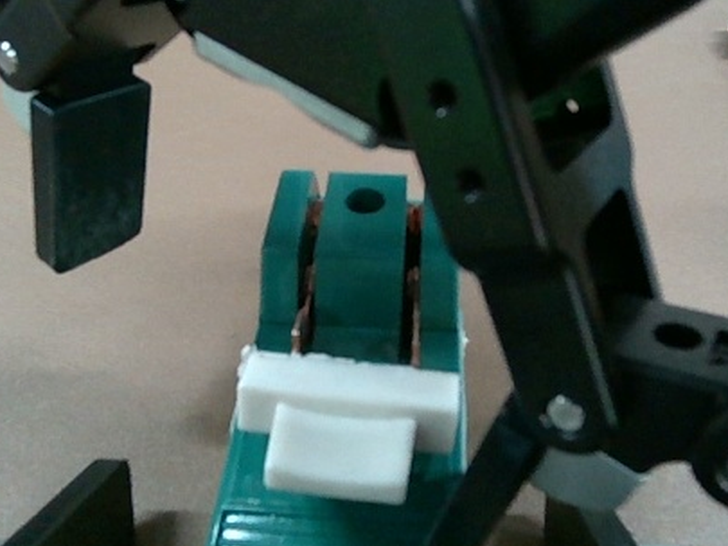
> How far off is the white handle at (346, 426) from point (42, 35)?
Around 7.9 cm.
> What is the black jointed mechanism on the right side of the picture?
Part of a gripper
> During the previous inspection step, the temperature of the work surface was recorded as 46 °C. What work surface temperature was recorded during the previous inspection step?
46 °C
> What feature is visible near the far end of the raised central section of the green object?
A dark round hole
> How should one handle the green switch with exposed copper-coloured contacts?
Avoid touching the metal contacts
